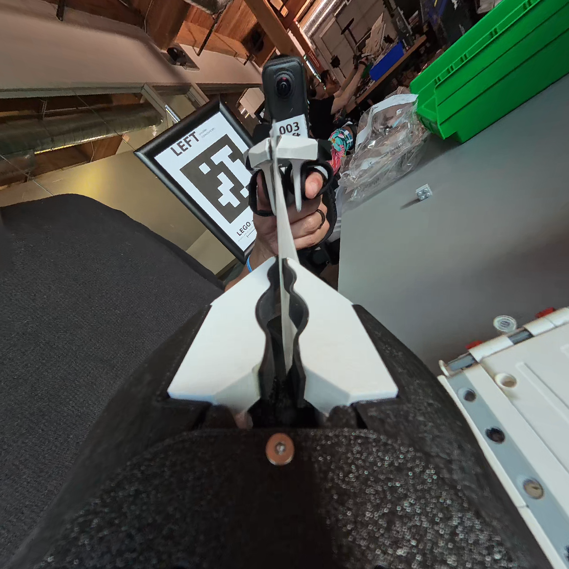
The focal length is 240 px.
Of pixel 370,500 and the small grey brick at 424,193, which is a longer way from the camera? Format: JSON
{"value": "small grey brick at 424,193"}

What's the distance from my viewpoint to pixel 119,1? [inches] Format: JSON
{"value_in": 110.4}

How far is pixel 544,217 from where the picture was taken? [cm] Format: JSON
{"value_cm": 20.7}

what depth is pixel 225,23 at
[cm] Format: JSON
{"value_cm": 483.2}

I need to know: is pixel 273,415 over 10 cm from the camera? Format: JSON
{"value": true}

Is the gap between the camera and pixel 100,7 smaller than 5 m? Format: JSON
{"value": true}

